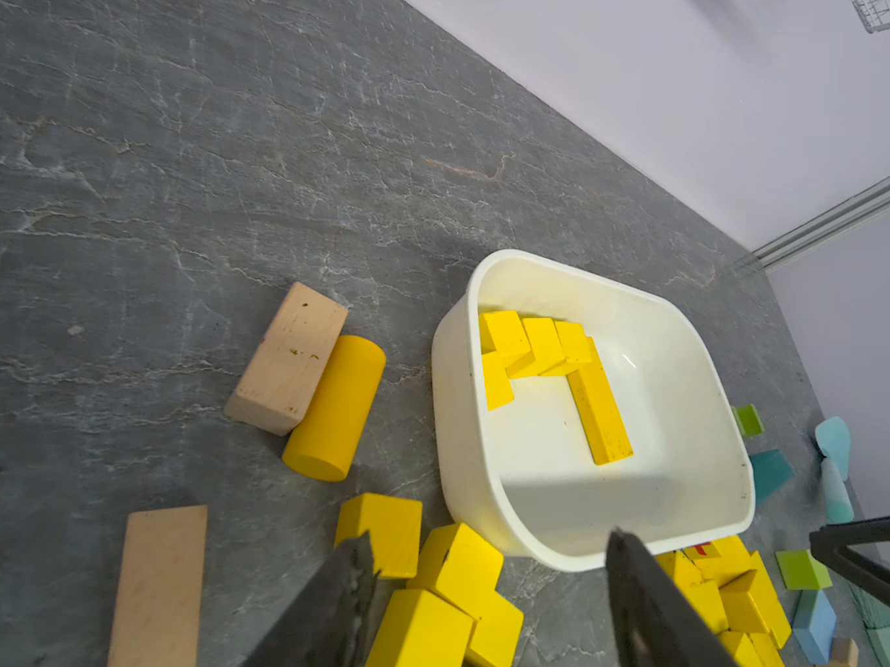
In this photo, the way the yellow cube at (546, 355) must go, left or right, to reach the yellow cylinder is left.
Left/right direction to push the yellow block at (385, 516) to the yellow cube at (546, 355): right.
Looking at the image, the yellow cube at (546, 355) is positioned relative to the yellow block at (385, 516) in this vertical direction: up.
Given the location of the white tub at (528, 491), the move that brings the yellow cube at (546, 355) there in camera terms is 14mm left, 79mm down and 21mm back.
